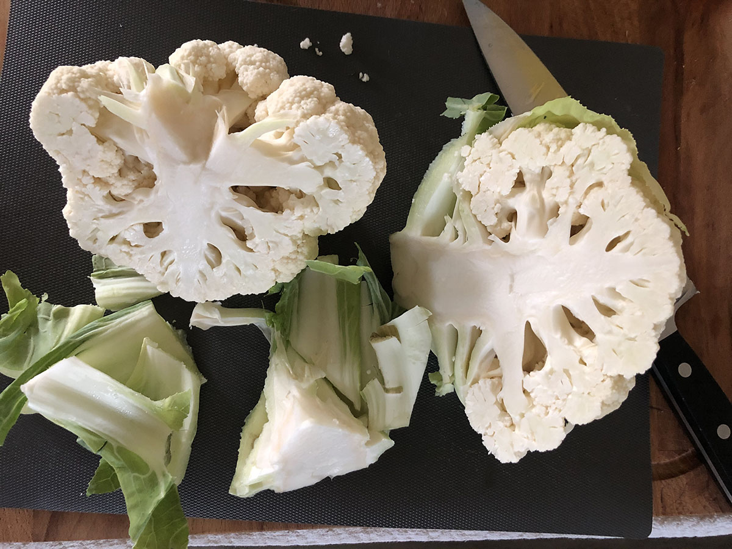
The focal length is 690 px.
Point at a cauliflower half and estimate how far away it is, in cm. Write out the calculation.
Pixel: (541, 274)
Opposite edges: (517, 459), (564, 99)
Size in the image = √((564 − 517)² + (459 − 99)²) = 363 px
Actual size ≈ 16.4 cm
Depth = focal length × actual size ÷ size in the image = 690 × 16.4 ÷ 363 = 31.2 cm
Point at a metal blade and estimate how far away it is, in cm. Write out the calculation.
Pixel: (678, 303)
Opposite edges: (662, 339), (692, 282)
Size in the image = √((692 − 662)² + (339 − 282)²) = 64 px
Actual size ≈ 3.5 cm
Depth = focal length × actual size ÷ size in the image = 690 × 3.5 ÷ 64 = 37.7 cm
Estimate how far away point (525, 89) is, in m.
0.383
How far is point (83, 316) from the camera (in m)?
0.363
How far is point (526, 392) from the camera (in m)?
0.327
